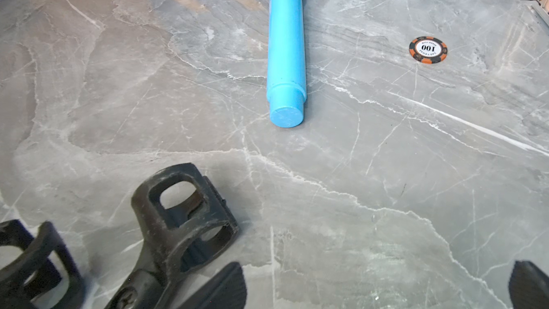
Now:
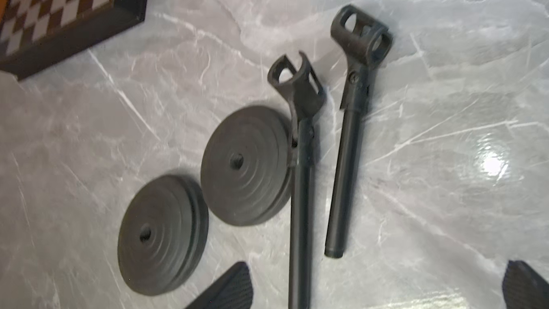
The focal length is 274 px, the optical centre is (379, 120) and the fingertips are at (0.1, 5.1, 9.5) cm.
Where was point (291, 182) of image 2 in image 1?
out of view
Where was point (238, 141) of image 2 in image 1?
out of view
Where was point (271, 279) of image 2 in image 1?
out of view
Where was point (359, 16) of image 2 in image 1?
[195, 185]
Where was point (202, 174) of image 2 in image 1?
out of view
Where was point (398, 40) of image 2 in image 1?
[250, 232]
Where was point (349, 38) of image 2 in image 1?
[153, 222]
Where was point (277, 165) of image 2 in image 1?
out of view
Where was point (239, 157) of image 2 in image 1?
out of view
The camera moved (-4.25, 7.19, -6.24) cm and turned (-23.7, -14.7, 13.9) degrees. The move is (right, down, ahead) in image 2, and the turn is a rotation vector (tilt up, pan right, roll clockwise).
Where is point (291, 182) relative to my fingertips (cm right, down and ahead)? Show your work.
Match in image 1: out of view, so can't triangulate
Depth by eye ≈ 25.1 cm
Right of the camera ≈ -8.1 cm
Down from the camera ≈ 5.3 cm
From the fingertips = (right, down, depth) - fingertips = (-8.1, 5.3, 25.1) - (0.1, 5.1, 9.5) = (-8.2, 0.2, 15.6) cm
Is that point where the fingertips would close? no
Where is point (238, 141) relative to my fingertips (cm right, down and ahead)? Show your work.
Match in image 1: out of view, so can't triangulate
Depth by eye ≈ 26.8 cm
Right of the camera ≈ -13.9 cm
Down from the camera ≈ 1.9 cm
From the fingertips = (right, down, depth) - fingertips = (-13.9, 1.9, 26.8) - (0.1, 5.1, 9.5) = (-14.0, -3.2, 17.3) cm
Is that point where the fingertips would close? no
